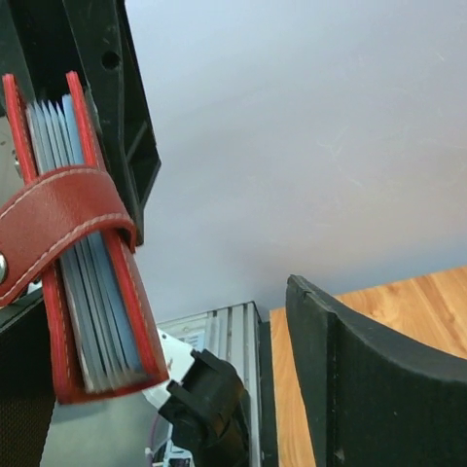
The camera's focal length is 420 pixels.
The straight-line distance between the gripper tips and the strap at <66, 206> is 6cm.
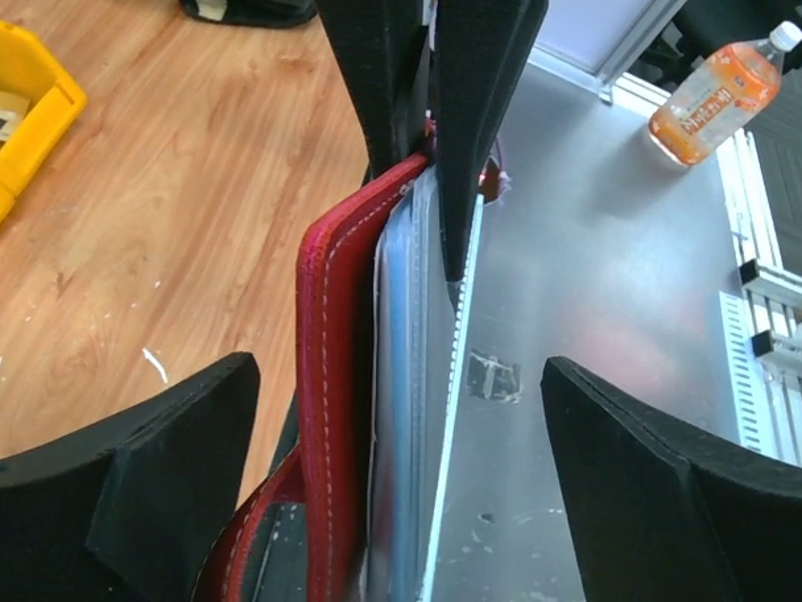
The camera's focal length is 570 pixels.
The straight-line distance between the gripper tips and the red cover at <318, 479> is 6cm.
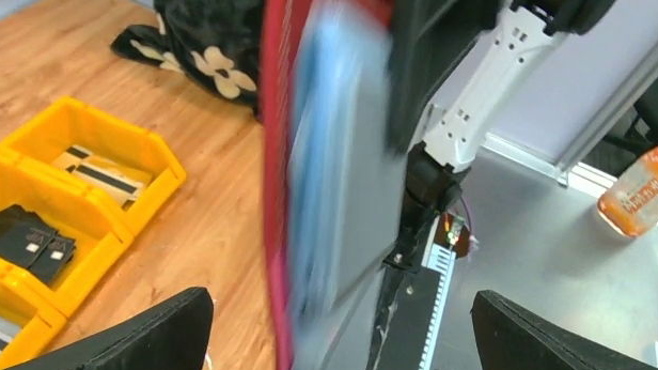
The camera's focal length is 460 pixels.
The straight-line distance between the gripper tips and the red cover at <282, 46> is 8cm.
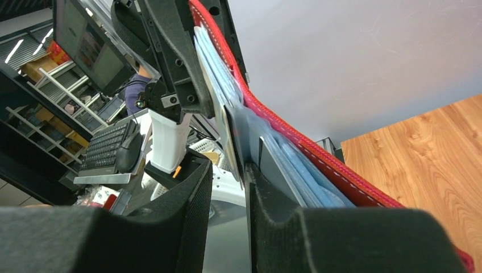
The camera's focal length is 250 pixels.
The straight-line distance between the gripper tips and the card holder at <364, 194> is 8cm.
